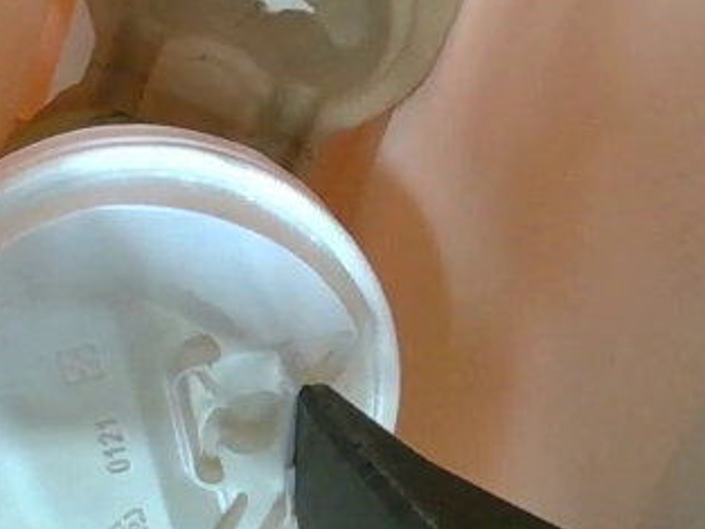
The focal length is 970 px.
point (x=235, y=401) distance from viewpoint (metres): 0.15
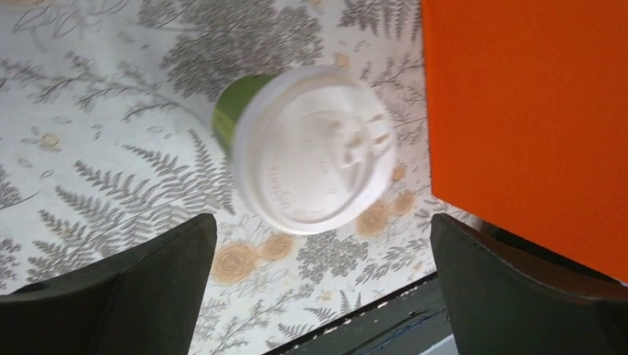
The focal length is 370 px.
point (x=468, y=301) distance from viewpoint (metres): 0.11
